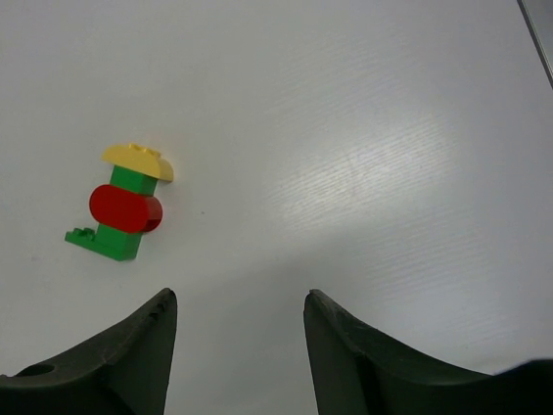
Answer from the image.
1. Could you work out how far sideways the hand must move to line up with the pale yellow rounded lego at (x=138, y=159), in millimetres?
left by 91
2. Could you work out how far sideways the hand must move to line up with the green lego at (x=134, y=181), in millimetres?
left by 95
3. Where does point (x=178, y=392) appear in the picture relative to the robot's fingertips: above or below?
below
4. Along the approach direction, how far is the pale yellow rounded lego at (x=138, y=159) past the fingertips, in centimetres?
19.9
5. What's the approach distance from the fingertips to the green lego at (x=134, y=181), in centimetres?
18.5
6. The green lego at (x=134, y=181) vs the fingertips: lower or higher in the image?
higher
